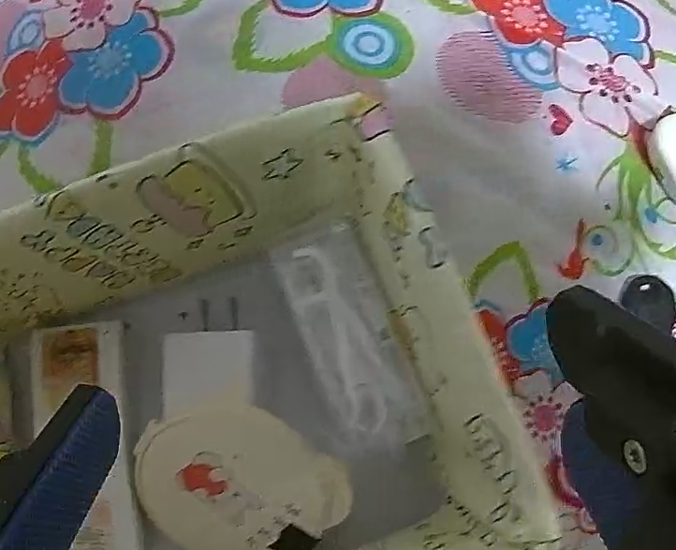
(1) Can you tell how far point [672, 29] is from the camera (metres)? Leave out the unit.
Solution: 0.309
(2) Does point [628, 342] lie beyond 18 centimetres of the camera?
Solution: no
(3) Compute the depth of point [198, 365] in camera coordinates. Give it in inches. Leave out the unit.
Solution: 8.5
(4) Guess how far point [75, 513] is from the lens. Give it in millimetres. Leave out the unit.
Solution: 93
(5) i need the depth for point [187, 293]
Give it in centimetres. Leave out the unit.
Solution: 24.9
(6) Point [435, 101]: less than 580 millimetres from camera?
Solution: yes
